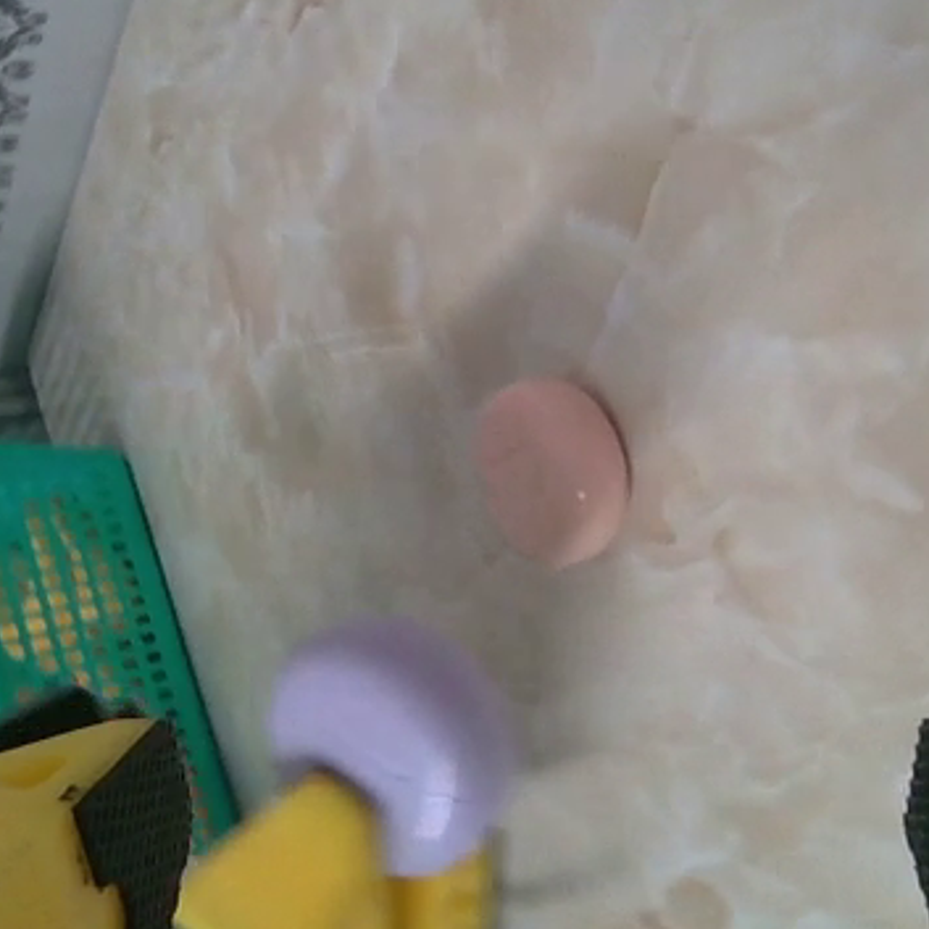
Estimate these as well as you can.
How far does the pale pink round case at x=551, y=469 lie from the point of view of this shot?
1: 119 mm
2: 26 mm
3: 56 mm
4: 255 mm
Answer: 4
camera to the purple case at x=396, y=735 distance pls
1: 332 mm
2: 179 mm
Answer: 2
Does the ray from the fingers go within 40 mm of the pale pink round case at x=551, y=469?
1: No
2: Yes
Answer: 1
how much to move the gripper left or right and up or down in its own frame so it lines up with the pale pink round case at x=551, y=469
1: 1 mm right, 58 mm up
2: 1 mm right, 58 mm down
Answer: 2
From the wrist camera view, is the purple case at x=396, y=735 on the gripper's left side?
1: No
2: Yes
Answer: 2
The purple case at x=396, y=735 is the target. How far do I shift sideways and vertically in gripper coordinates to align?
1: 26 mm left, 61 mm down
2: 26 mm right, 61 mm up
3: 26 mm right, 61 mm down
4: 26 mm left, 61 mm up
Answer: 1
